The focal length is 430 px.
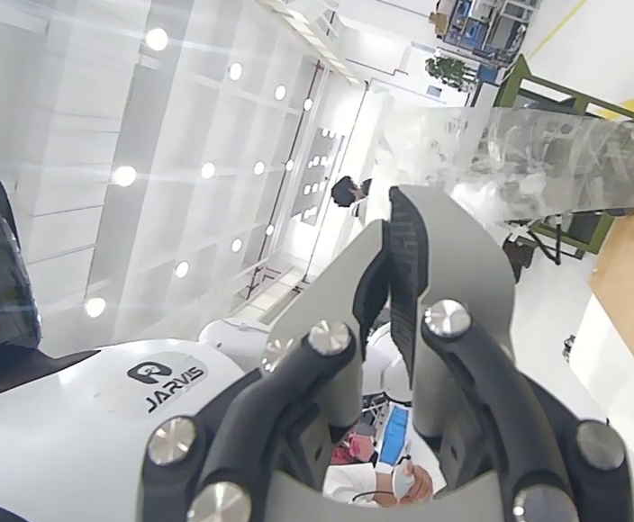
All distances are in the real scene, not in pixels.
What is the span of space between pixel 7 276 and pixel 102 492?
0.276 metres

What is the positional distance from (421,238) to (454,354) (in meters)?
0.035

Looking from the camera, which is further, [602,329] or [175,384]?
[602,329]

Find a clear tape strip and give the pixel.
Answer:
[544, 140]

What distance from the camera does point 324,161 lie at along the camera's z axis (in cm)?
724.9

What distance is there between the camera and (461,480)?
77mm

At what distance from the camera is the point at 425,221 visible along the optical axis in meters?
0.104

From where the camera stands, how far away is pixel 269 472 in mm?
67

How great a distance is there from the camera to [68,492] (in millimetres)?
331

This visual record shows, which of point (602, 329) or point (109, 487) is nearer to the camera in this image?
point (109, 487)

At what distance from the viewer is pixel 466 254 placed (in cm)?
9.7

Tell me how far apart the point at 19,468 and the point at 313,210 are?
7.127 metres

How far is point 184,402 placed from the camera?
1.326 feet

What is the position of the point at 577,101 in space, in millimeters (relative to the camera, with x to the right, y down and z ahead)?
(1121, -698, 1637)

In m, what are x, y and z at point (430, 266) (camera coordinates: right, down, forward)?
(0.025, 0.002, 0.097)

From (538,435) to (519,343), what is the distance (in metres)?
2.884

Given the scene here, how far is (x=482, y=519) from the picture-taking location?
0.190 ft

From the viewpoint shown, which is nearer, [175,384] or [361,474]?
[175,384]
